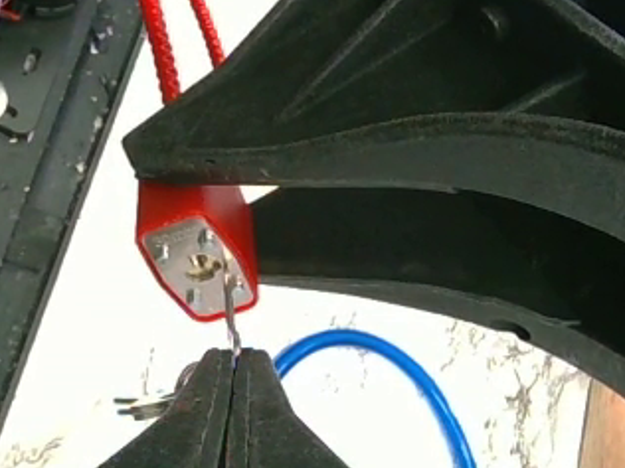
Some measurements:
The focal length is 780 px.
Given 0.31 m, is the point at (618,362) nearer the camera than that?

Yes

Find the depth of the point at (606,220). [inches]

About 4.8 in

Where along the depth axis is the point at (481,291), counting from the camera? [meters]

About 0.166 m

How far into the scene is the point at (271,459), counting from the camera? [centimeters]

About 8.8 cm

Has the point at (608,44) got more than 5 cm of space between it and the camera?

Yes

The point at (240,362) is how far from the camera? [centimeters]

About 13.1 cm

